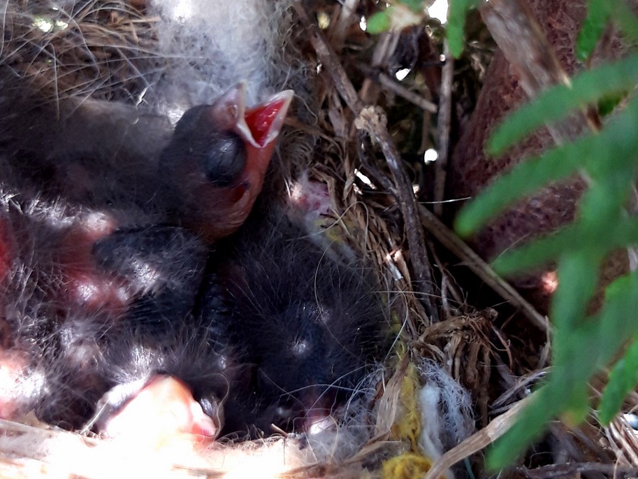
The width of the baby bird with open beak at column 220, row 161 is 1.4 centimetres.
